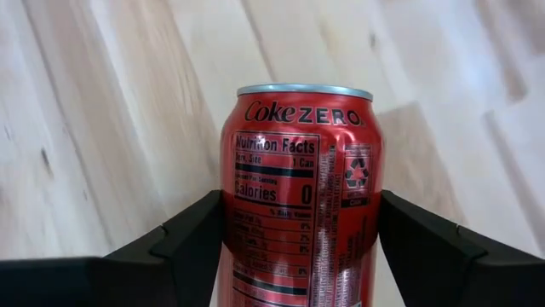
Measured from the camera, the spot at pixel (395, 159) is 0.177 m away.
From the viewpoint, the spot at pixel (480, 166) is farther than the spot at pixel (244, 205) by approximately 0.096 m.
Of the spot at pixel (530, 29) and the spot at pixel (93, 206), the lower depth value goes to the spot at pixel (93, 206).
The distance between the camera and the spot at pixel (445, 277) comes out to 0.066 m.
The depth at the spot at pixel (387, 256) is 0.094 m.
